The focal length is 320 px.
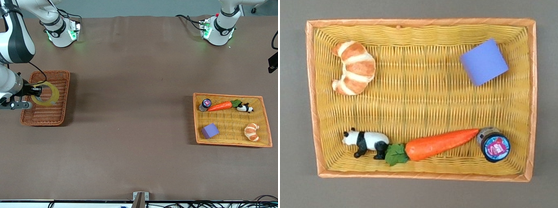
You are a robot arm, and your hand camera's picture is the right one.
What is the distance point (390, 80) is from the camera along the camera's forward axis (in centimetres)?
61.7

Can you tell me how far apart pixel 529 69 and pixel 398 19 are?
0.781ft

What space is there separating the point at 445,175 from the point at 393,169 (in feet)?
0.321

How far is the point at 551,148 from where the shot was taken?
613 millimetres

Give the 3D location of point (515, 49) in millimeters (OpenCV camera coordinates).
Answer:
(171, -97, 577)

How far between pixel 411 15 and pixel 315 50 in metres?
0.189

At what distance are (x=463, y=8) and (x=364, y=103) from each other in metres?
0.258

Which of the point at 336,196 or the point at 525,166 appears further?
the point at 336,196

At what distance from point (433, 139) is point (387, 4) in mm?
268

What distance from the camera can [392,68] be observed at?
2.019 ft

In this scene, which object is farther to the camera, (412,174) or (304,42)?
(304,42)

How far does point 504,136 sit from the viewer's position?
1.742 feet

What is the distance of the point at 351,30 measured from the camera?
0.576 meters

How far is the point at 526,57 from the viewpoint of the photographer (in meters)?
0.555

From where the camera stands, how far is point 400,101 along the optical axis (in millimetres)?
618

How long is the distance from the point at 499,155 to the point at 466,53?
18.0 centimetres

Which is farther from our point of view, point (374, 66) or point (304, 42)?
point (304, 42)

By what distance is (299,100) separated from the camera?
0.631 meters

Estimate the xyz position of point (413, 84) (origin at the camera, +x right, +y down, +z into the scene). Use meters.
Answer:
(-0.011, -0.037, 0.615)

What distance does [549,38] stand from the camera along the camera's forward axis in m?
0.602

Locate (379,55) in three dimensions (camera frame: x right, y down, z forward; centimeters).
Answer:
(-7.6, -9.1, 61.5)
